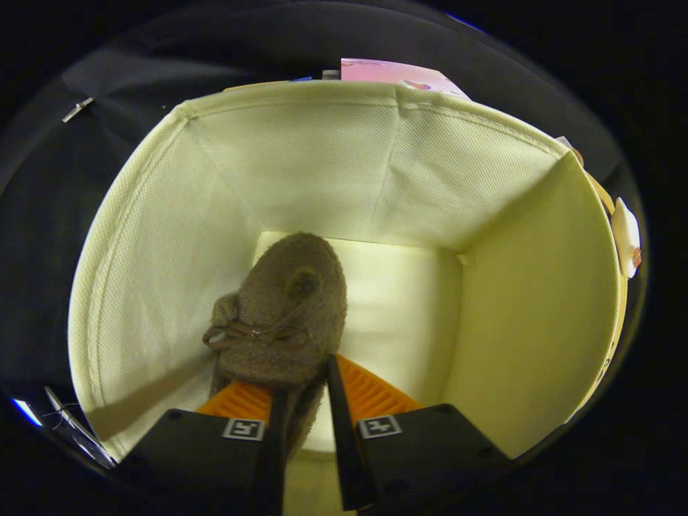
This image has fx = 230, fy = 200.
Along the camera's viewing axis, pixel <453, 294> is 195 mm out.
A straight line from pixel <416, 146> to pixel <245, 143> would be 79 mm long.
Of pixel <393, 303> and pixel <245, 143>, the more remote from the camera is pixel <393, 303>.
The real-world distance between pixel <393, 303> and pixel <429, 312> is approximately 34 mm.
